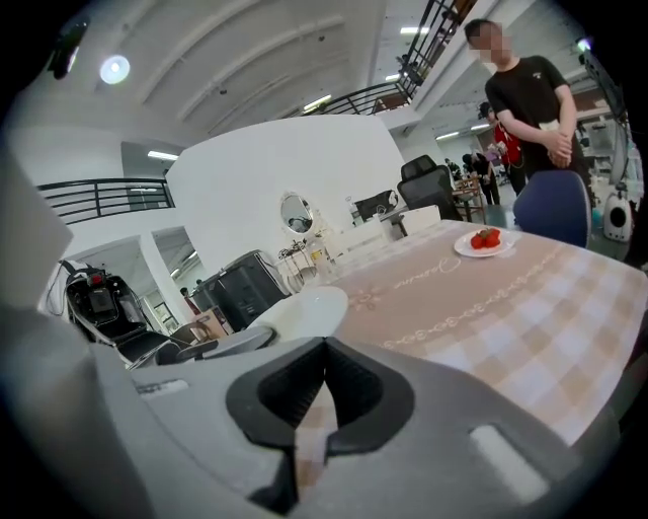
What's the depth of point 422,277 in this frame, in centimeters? Roughly 30.5 cm.
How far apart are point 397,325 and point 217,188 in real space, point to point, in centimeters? Close to 294.9 cm.
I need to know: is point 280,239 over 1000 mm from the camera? yes
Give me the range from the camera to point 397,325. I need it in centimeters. 22.7 cm.
